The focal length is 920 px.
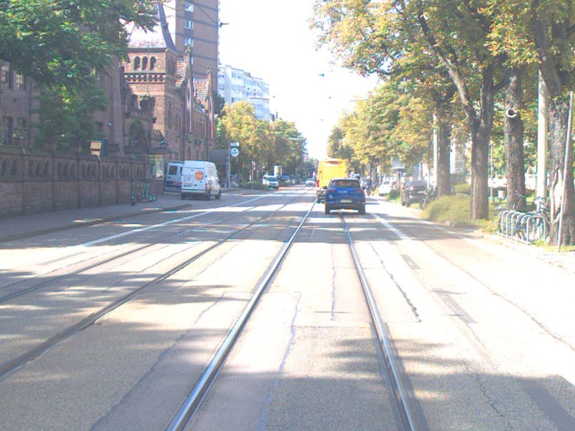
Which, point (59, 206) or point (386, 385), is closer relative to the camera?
point (386, 385)

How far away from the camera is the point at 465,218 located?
33.5 meters

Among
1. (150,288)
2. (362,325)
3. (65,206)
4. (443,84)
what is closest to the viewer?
(362,325)

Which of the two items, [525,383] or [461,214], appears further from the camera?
[461,214]

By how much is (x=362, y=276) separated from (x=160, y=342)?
6.67 metres

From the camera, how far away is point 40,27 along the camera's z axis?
107 ft

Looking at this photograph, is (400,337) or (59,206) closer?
(400,337)

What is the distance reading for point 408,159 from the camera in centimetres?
6212

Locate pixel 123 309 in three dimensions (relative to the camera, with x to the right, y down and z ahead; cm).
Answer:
(-185, 101, 1066)

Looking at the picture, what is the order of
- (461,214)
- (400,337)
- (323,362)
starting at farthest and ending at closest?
(461,214), (400,337), (323,362)

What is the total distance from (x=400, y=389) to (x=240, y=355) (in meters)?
1.70

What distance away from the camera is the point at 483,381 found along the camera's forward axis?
7.05 meters

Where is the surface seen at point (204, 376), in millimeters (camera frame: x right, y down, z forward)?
(-632, 1173, 7153)

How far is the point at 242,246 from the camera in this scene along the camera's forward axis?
20.3 metres

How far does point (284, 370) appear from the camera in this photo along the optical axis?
737 centimetres

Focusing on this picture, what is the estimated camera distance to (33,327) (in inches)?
369

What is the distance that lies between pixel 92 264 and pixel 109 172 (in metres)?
29.3

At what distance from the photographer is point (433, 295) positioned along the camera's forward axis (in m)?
12.1

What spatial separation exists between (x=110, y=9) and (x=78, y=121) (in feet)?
29.1

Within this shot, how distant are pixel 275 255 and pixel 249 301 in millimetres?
6828

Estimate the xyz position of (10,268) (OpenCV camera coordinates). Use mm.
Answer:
(-4598, 837, 15727)

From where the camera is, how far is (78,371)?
7.29 m

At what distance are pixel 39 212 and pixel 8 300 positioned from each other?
917 inches
